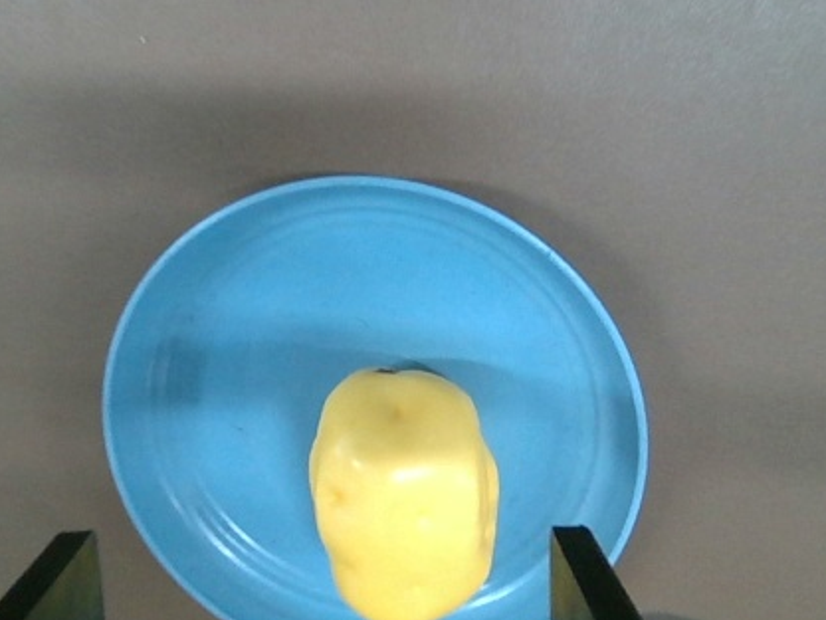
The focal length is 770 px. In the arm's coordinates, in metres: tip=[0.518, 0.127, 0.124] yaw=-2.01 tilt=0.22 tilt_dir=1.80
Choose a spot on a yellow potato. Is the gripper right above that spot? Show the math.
Yellow potato: at (405, 482)
Where the gripper would land: (402, 350)
Gap right in the image ~ 0.007 m
Gap up in the image ~ -0.027 m
Image right, in the arm's axes = (cos(yaw), sin(yaw)) = (cos(-2.01), sin(-2.01)) = (-0.425, -0.905)
Image up, in the arm's axes = (-sin(yaw), cos(yaw)) = (0.905, -0.425)
Move = gap right * image right + gap up * image up = 0.007 * (-0.425, -0.905) + (-0.027) * (0.905, -0.425) = (-0.027, 0.005) m
New position = tip + move = (0.518, 0.127) + (-0.027, 0.005) = (0.491, 0.132) m
Distance to move = sqrt((-0.027)**2 + 0.005**2) = 0.027 m
Lined up (within 0.02 m)? 0.027 >= 0.02, so no
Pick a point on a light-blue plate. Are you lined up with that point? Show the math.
Light-blue plate: at (325, 278)
Where the gripper would land: (402, 350)
Gap right in the image ~ -0.028 m
Gap up in the image ~ 0.027 m
Image right, in the arm's axes = (cos(yaw), sin(yaw)) = (cos(-2.01), sin(-2.01)) = (-0.425, -0.905)
Image up, in the arm's axes = (-sin(yaw), cos(yaw)) = (0.905, -0.425)
Move = gap right * image right + gap up * image up = -0.028 * (-0.425, -0.905) + 0.027 * (0.905, -0.425) = (0.036, 0.014) m
New position = tip + move = (0.518, 0.127) + (0.036, 0.014) = (0.554, 0.141) m
Distance to move = sqrt(0.036**2 + 0.014**2) = 0.039 m
Lined up (within 0.02 m)? 0.039 >= 0.02, so no
